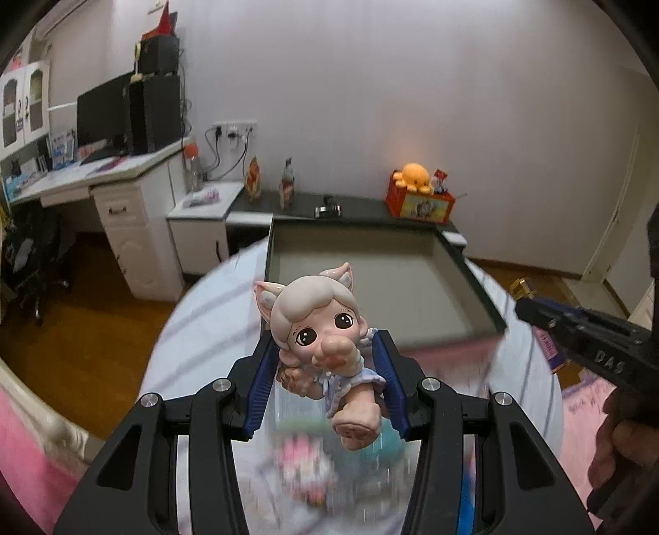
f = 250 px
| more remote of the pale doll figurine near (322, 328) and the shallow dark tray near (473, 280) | The shallow dark tray |
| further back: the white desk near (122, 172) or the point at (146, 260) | The point at (146, 260) |
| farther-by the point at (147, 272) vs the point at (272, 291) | 91 cm |
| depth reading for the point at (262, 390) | 8 cm |
